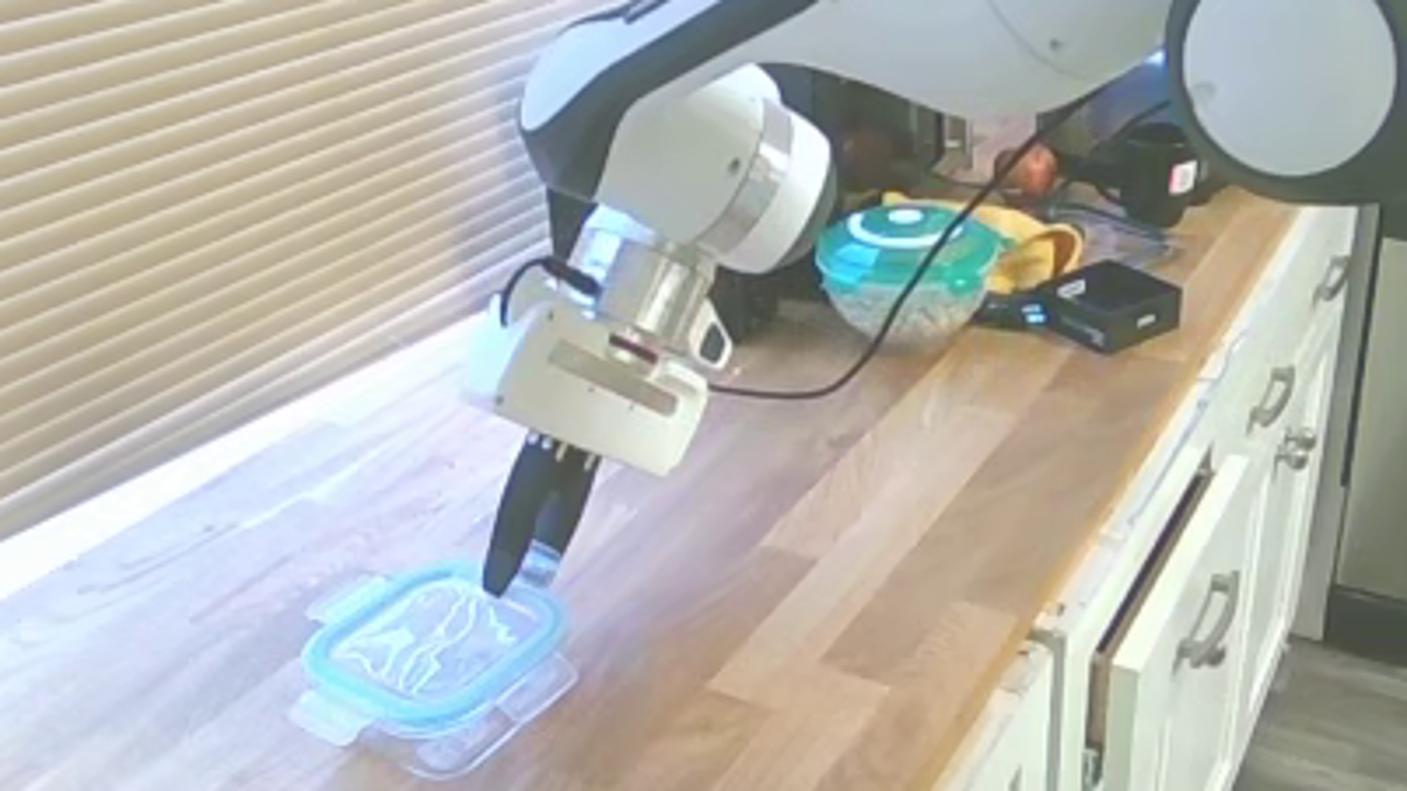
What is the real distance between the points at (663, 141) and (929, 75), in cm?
16.7
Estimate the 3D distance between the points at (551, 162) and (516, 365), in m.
0.120
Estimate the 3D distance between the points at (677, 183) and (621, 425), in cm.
19.2
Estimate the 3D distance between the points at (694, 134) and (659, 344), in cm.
16.9
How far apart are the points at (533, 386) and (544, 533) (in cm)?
11.6
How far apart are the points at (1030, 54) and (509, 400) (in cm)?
35.5
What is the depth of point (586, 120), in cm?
69.0
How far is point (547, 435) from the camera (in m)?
0.819
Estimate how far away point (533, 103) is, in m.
0.716
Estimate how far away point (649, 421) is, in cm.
88.0
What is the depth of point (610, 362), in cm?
83.7
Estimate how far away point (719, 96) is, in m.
0.729
